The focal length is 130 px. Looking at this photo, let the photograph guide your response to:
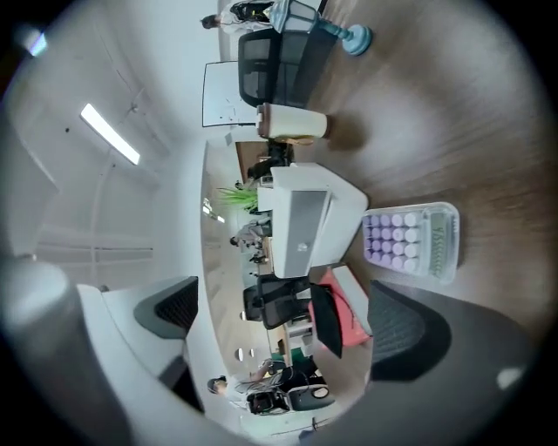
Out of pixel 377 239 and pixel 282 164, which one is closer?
pixel 377 239

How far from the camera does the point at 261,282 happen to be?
3.847 feet

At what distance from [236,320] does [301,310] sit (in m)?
5.158

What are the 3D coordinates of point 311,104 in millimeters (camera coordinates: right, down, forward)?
(109, -397, 360)

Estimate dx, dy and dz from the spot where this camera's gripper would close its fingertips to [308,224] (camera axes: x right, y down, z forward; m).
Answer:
(0.056, -0.044, 0.119)

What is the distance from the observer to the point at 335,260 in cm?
30.6

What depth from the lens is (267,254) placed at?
2856 mm

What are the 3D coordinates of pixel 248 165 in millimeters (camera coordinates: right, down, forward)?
(-1130, -1903, 4418)

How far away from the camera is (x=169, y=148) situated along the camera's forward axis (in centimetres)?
248.6

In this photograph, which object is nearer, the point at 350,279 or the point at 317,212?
the point at 317,212

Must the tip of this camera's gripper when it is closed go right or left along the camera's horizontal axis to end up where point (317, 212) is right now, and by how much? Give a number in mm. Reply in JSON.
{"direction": "right", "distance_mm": 70}

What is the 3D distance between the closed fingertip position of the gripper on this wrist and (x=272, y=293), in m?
1.227

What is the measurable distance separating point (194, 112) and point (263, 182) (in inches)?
97.24

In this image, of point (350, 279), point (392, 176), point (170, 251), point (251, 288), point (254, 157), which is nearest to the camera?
point (392, 176)

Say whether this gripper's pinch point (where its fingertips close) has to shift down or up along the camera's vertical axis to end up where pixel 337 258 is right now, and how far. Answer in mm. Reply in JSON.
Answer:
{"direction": "down", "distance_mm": 43}

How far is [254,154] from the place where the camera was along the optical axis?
391.2cm

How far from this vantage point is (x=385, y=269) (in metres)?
0.187

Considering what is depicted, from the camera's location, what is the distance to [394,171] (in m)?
0.159

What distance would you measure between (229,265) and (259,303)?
4720 mm

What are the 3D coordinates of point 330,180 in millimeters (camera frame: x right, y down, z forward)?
(103, -80, 256)

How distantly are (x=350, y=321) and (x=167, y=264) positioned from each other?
3244 mm

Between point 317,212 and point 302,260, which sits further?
point 302,260

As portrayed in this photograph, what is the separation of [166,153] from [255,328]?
22.344 ft

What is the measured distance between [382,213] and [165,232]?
10.995 ft

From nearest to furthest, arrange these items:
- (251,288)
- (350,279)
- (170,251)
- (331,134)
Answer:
(350,279) < (331,134) < (251,288) < (170,251)

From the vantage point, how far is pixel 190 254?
7.615 ft

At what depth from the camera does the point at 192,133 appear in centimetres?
253.0
